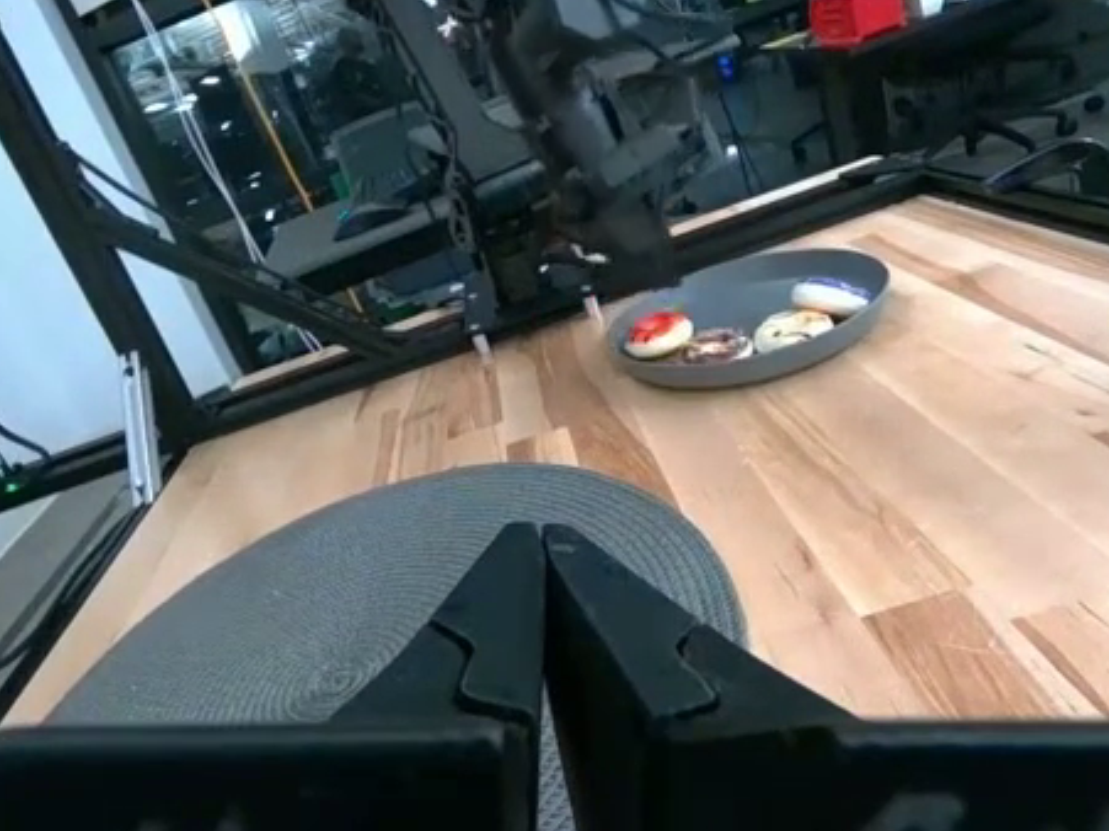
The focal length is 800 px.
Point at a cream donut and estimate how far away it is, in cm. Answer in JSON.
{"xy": [662, 330], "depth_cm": 57.8}
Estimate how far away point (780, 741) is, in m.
0.042
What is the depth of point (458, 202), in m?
0.693
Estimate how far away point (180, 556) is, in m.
0.562
